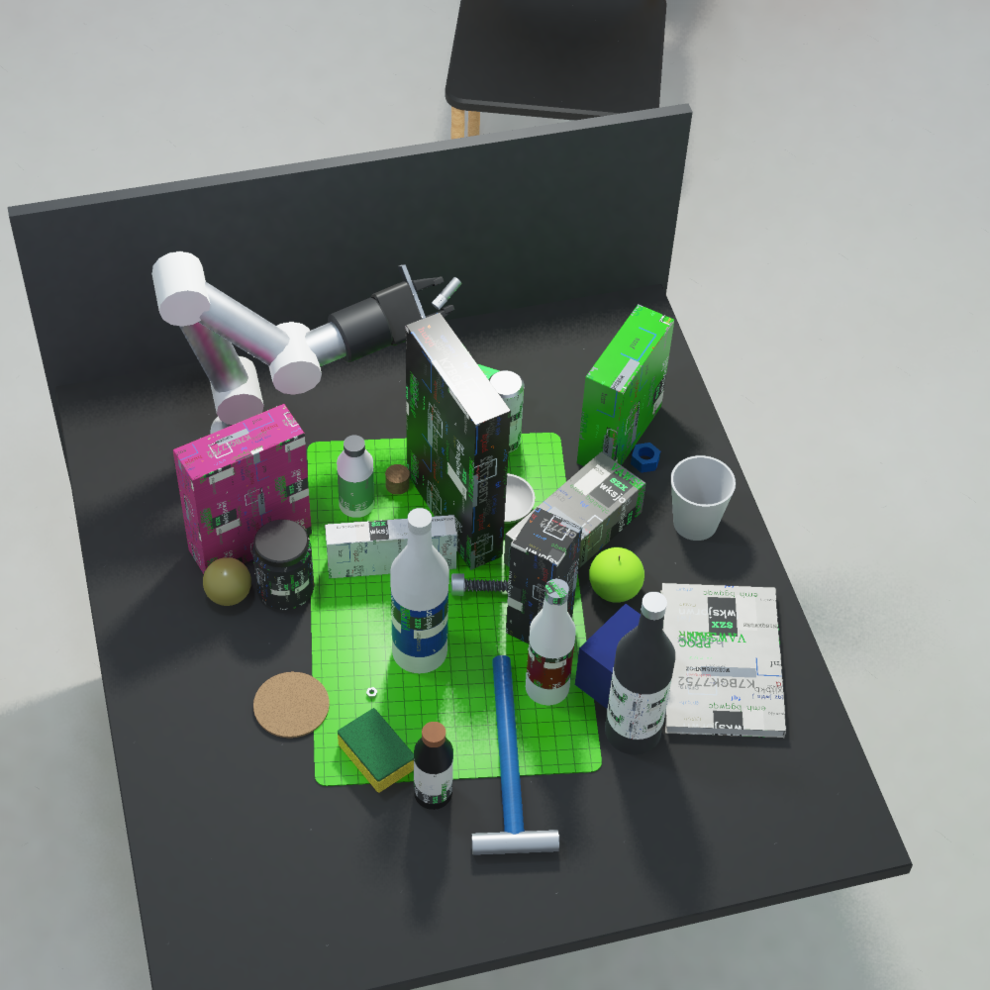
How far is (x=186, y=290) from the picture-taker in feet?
8.337

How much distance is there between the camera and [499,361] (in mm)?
2984

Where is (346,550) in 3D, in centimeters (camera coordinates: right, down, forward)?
(-20.7, 7.8, 267.0)

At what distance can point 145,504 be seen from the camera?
2791mm

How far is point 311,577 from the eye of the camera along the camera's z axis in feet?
8.742

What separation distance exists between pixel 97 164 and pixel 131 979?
79.08 inches

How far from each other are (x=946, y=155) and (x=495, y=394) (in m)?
2.386

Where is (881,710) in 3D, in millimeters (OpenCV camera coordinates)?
(721, 402, 3589)

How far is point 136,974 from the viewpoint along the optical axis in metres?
3.223

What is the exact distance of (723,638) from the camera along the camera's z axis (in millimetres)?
2657

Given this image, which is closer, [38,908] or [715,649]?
[715,649]

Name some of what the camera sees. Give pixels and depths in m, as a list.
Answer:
- book [724, 661]: 2.633 m

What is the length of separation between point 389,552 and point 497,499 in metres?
0.176

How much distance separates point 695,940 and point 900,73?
93.84 inches

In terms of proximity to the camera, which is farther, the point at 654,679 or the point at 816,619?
the point at 816,619

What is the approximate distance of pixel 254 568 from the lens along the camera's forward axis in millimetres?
2645

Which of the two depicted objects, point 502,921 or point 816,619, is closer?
point 502,921

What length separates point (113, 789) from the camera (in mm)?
3437
